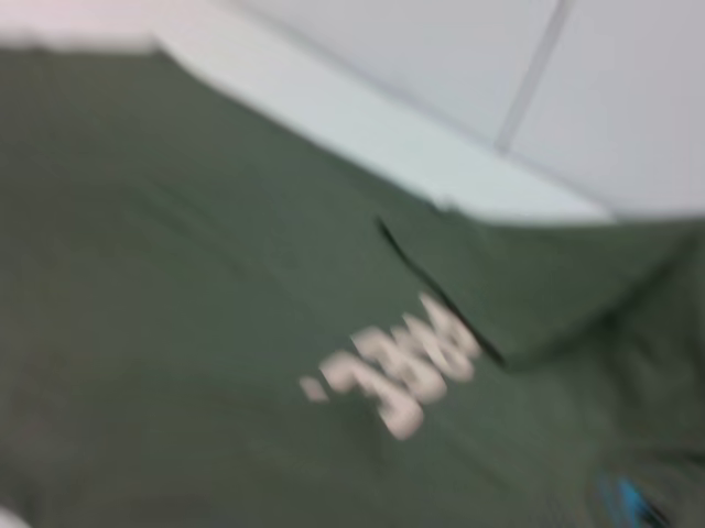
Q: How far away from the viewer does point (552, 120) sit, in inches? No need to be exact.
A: It's 36 inches away.
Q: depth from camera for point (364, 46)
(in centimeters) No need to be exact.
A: Close to 102 centimeters.
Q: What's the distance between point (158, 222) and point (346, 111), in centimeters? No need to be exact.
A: Looks like 43 centimeters.
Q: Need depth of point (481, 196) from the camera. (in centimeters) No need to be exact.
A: Estimated at 73 centimeters.
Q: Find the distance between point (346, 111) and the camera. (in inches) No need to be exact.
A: Maybe 32 inches.
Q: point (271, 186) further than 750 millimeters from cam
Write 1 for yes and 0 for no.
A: 0
